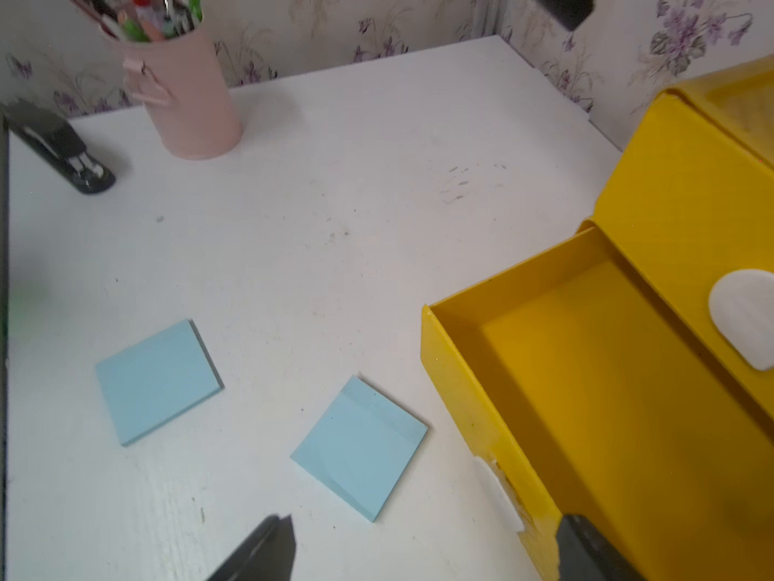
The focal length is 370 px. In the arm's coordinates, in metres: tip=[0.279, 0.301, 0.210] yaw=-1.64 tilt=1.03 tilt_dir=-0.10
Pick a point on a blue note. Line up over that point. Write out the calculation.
Blue note: at (358, 446)
Spot straight below the gripper: (403, 562)
Offset right in the picture ~ -0.037 m
Offset up in the picture ~ 0.073 m
Picture right, in the arm's axes = (cos(yaw), sin(yaw)) = (cos(-1.64), sin(-1.64)) = (-0.069, -0.998)
Picture up, in the arm's axes = (-sin(yaw), cos(yaw)) = (0.998, -0.069)
Move = offset right * picture right + offset up * picture up = -0.037 * (-0.069, -0.998) + 0.073 * (0.998, -0.069) = (0.075, 0.032) m
Target = tip + move = (0.279, 0.301) + (0.075, 0.032) = (0.354, 0.333) m
Length of the move = sqrt(0.075**2 + 0.032**2) = 0.082 m
Lined up before the move (within 0.02 m)? 0.082 >= 0.02, so no
